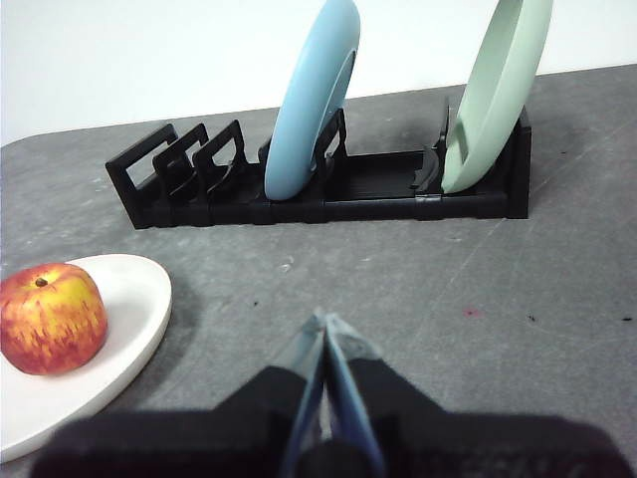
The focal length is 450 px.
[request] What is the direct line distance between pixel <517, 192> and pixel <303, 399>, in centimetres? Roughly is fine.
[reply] Straight line: 34 cm.
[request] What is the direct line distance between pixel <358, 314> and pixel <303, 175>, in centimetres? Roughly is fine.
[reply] Straight line: 15 cm.
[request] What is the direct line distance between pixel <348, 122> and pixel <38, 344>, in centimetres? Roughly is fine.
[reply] Straight line: 49 cm.
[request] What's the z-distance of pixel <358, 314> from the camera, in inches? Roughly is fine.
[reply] Its depth is about 13 in.
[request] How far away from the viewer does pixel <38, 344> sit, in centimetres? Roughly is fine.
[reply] Close to 29 cm.
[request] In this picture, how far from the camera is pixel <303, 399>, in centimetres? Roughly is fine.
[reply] Roughly 9 cm.
